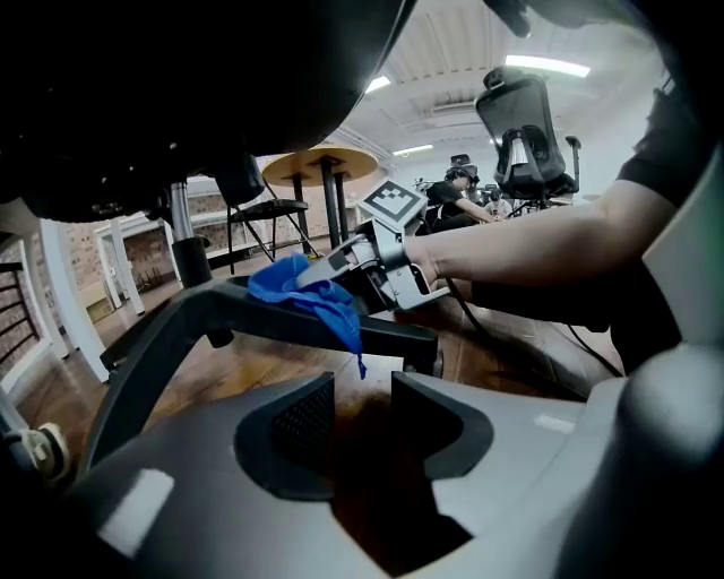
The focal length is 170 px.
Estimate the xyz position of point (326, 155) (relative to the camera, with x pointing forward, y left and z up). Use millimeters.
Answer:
(994, 247, 924)

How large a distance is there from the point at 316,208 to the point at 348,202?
0.892m

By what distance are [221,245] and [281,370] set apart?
8.813 feet

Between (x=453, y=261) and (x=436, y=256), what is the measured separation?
0.024 m

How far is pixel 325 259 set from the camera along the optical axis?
19.6 cm

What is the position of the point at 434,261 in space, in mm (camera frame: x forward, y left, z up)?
(217, -98, 36)

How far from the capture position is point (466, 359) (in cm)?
24.4

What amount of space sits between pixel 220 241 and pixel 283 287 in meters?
2.722

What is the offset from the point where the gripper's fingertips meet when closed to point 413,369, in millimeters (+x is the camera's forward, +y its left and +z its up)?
(67, -50, -38)

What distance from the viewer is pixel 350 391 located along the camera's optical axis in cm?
21.8

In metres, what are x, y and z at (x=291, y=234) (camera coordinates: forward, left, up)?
(2.999, 1.330, 1.016)

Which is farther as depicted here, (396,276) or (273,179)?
(273,179)

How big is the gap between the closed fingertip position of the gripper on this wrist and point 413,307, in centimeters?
9.6

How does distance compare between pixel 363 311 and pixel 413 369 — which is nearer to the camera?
pixel 413 369

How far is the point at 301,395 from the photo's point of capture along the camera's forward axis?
2.65 inches

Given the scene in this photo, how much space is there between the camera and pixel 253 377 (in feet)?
0.801

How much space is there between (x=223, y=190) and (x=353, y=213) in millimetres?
4240

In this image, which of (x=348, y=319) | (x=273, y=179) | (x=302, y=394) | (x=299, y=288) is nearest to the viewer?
(x=302, y=394)

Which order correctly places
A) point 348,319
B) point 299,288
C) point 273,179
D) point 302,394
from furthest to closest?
1. point 273,179
2. point 299,288
3. point 348,319
4. point 302,394

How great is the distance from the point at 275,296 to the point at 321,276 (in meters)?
0.059

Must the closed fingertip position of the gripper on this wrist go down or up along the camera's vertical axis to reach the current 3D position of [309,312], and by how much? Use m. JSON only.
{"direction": "up", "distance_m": 0.027}

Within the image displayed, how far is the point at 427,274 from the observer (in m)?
0.214

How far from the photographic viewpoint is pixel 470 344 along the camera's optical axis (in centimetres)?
27.3

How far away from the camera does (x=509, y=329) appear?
28.7cm

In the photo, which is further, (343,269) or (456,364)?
(456,364)

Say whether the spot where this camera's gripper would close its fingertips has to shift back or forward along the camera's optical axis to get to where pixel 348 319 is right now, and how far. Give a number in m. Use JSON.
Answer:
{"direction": "forward", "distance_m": 0.057}

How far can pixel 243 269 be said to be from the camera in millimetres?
1233
